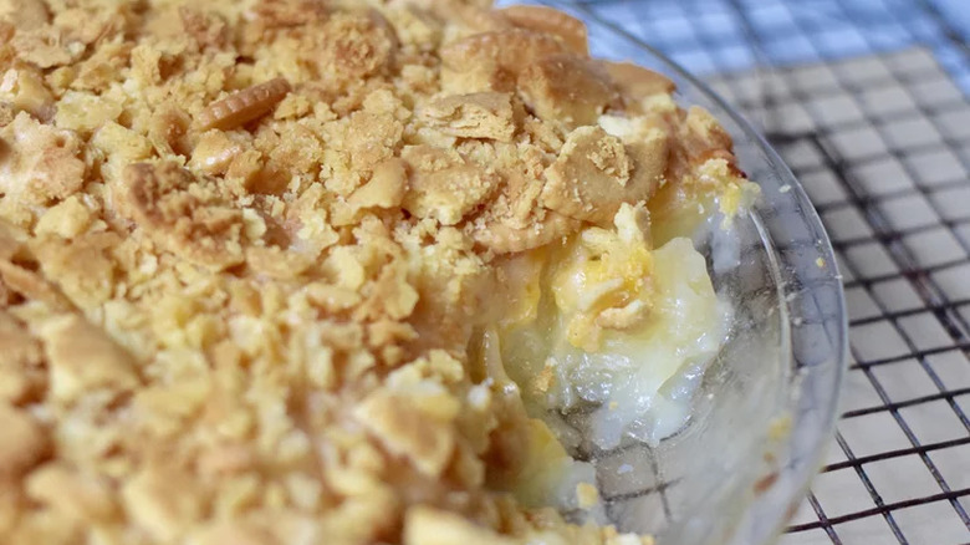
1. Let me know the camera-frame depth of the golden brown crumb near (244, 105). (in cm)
around 32.4 centimeters
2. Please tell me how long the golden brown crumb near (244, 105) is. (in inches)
around 0.9 inches
